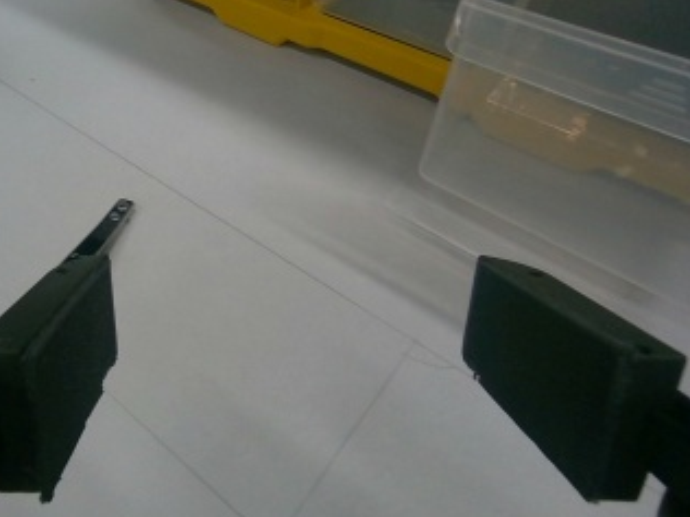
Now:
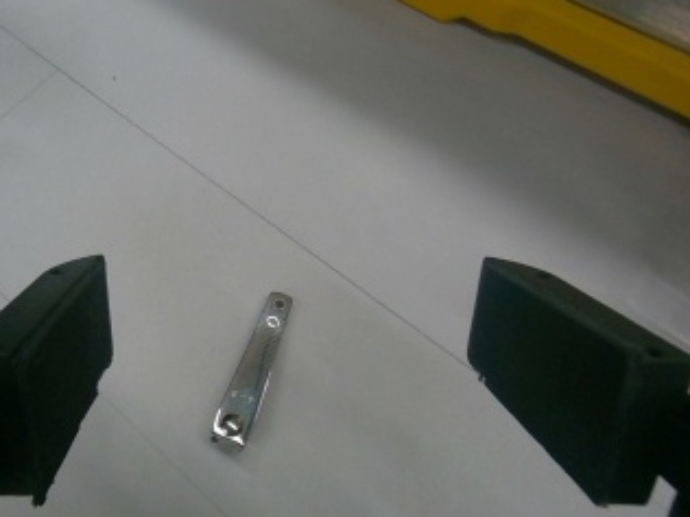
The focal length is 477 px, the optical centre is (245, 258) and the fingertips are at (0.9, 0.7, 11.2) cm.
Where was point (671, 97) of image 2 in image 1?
[415, 78]
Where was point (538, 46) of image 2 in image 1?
[336, 55]
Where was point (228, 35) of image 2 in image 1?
[123, 55]
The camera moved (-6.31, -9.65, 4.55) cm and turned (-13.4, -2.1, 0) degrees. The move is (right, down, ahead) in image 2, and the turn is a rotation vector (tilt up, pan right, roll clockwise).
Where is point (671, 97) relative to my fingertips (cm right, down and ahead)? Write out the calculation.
In image 1: (415, 78)
Lens distortion: small
With the camera's turn undone = (415, 78) rotated by (13.4, 2.1, 0) degrees = (459, -69)
Shift in x = 459 - 671 = -212 px
Pixels from centre = 459 - 245 = 214 px
Depth = (focal length * move right - pixels from centre * move ahead) / shift = (477 * (-6.31) - 214 * 4.55) / (-212) = (-3009.87 - 973.7) / (-212) = -3983.57 / (-212) = 18.8 cm
Right of the camera ≈ 17.0 cm
Down from the camera ≈ -6.5 cm
Offset = (right, down, depth) - fingertips = (17.0, -6.5, 18.8) - (0.9, 0.7, 11.2) = (16.1, -7.2, 7.6) cm
Would the fingertips close on that exact spot? no
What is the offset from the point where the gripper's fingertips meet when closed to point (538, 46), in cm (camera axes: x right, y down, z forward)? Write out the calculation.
In image 1: (336, 55)
Lens distortion: small
With the camera's turn undone = (336, 55) rotated by (13.4, 2.1, 0) degrees = (369, -97)
Shift in x = 369 - 538 = -169 px
Pixels from centre = 369 - 245 = 124 px
Depth = (focal length * move right - pixels from centre * move ahead) / shift = (477 * (-6.31) - 124 * 4.55) / (-169) = (-3009.87 - 564.2) / (-169) = -3574.07 / (-169) = 21.1 cm
Right of the camera ≈ 13.1 cm
Down from the camera ≈ -9.5 cm
Offset = (right, down, depth) - fingertips = (13.1, -9.5, 21.1) - (0.9, 0.7, 11.2) = (12.2, -10.2, 9.9) cm
Would the fingertips close on that exact spot? no
